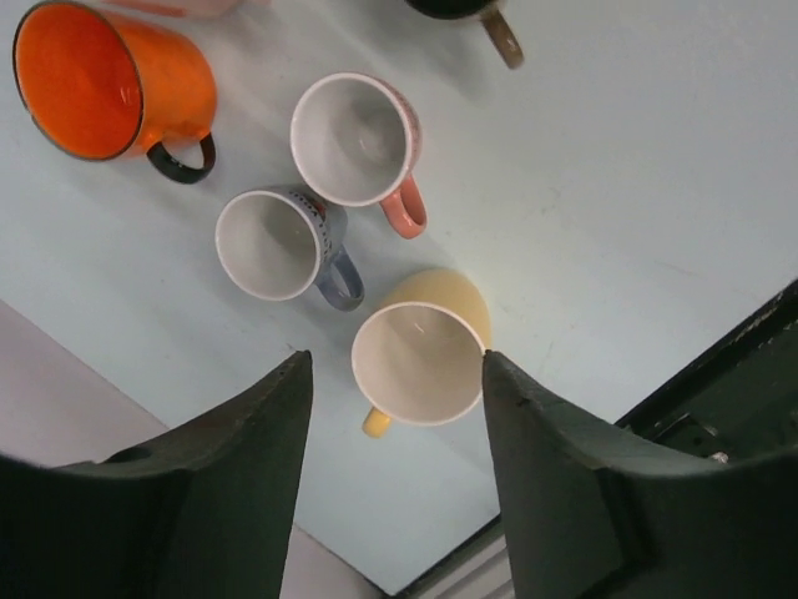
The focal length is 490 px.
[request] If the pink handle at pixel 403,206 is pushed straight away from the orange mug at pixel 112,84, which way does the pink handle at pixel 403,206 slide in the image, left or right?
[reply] right
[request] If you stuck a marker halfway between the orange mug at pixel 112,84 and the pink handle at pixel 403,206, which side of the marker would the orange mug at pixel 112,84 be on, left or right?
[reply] left
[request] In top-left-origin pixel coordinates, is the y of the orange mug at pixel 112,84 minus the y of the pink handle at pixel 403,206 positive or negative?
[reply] negative
